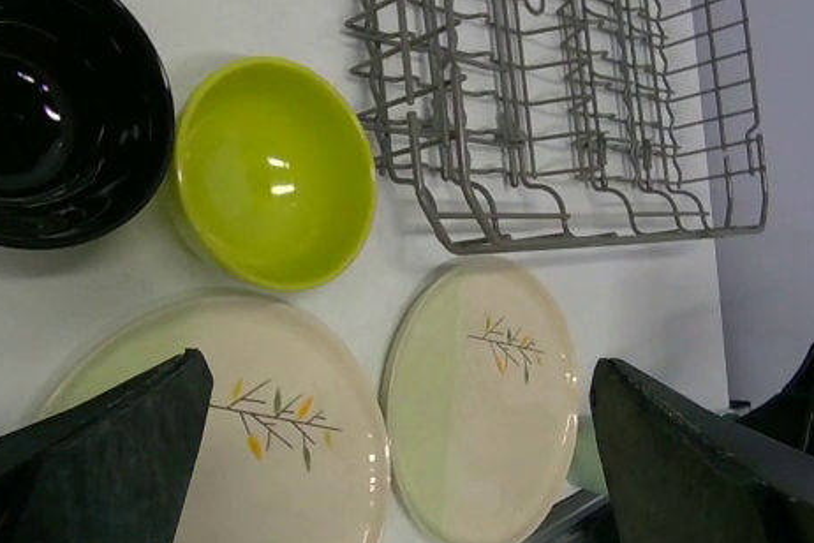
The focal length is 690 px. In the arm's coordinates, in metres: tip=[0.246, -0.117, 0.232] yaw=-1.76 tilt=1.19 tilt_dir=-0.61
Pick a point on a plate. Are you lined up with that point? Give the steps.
Plate: pixel (275, 542)
Where the gripper would land if lowered vertically: (60, 367)
Gap right in the image ≈ 0.116 m
Gap up in the image ≈ -0.092 m
Image right, in the arm's axes = (cos(yaw), sin(yaw)) = (cos(-1.76), sin(-1.76)) = (-0.188, -0.982)
Image up, in the arm's axes = (-sin(yaw), cos(yaw)) = (0.982, -0.188)
Move = gap right · image right + gap up · image up = 0.116 · (-0.188, -0.982) + (-0.092) · (0.982, -0.188) = (-0.112, -0.097) m
New position = tip + move = (0.246, -0.117) + (-0.112, -0.097) = (0.134, -0.214) m
Length of the move = √((-0.112)² + (-0.097)²) = 0.148 m
Lined up (within 0.02 m)? 0.148 ≥ 0.02, so no
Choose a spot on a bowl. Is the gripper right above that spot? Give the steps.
Bowl: pixel (22, 122)
Where the gripper would land if lowered vertically: (60, 367)
Gap right in the image ≈ -0.028 m
Gap up in the image ≈ 0.102 m
Image right, in the arm's axes = (cos(yaw), sin(yaw)) = (cos(-1.76), sin(-1.76)) = (-0.188, -0.982)
Image up, in the arm's axes = (-sin(yaw), cos(yaw)) = (0.982, -0.188)
Move = gap right · image right + gap up · image up = -0.028 · (-0.188, -0.982) + 0.102 · (0.982, -0.188) = (0.105, 0.008) m
New position = tip + move = (0.246, -0.117) + (0.105, 0.008) = (0.351, -0.109) m
Length of the move = √(0.105² + 0.008²) = 0.105 m
Lined up (within 0.02 m)? 0.105 ≥ 0.02, so no
